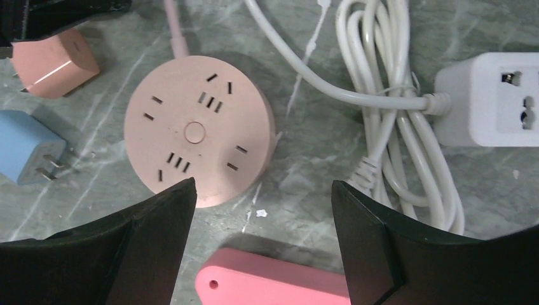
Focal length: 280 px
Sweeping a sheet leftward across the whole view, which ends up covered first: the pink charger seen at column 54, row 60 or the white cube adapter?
the white cube adapter
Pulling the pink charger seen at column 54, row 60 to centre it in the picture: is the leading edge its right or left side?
right
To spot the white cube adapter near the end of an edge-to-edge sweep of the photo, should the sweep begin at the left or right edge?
left
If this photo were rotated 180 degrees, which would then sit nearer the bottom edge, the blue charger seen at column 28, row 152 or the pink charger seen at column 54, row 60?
the pink charger
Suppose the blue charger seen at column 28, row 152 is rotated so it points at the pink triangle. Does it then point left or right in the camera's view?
right
